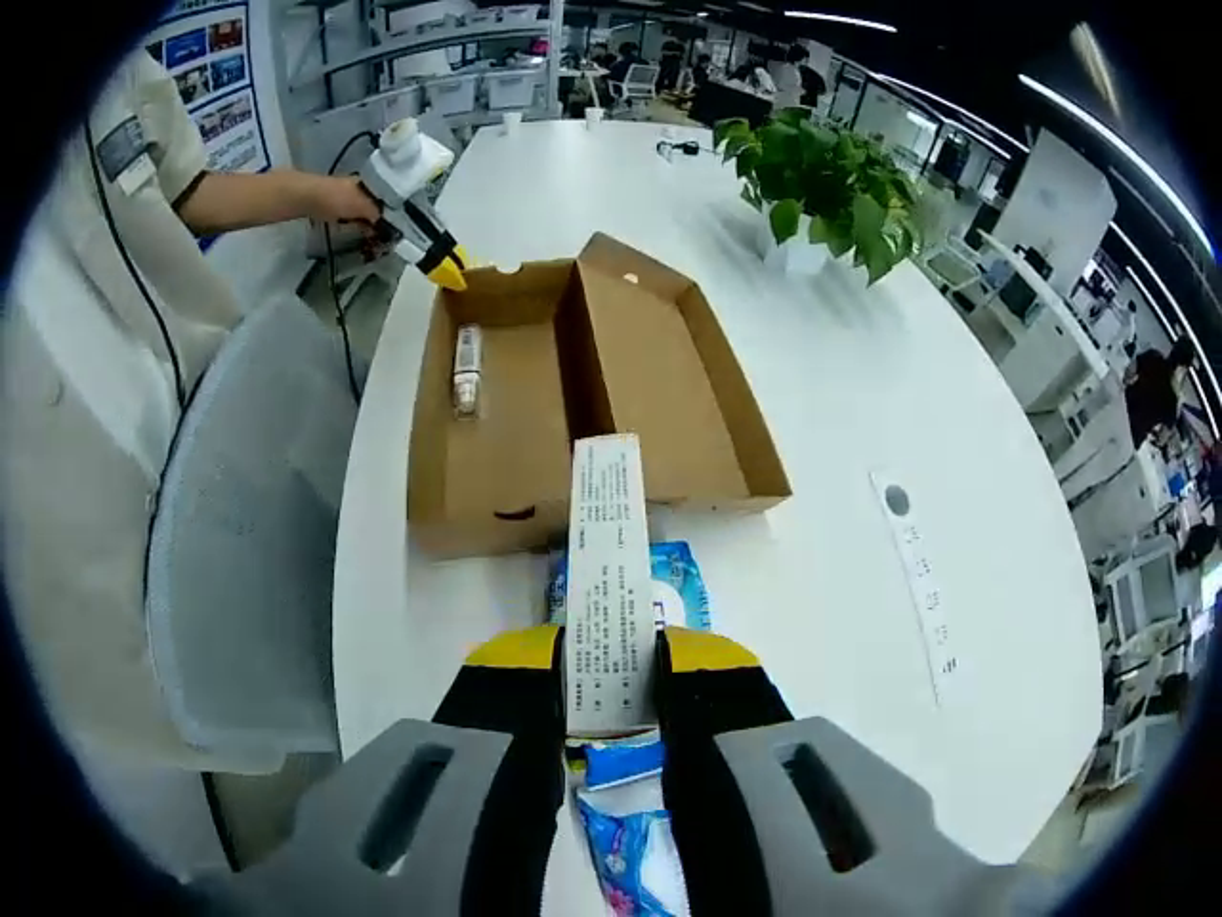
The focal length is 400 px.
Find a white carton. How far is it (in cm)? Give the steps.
Location: (611, 574)
Edge pixels: (568, 588), (653, 588)
Size in pixels = 653 - 568 = 85 px
Physical size ≈ 2.6 cm
Distance from the camera = focal length · physical size / size in pixels = 400 · 2.6 / 85 = 12.2 cm
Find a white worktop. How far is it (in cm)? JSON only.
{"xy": [860, 383], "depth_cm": 47.8}
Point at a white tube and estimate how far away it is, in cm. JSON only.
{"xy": [466, 369], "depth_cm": 38.9}
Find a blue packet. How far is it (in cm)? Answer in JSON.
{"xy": [673, 583], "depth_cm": 28.8}
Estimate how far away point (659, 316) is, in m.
0.450
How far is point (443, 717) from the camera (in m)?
0.063
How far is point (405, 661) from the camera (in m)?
0.266
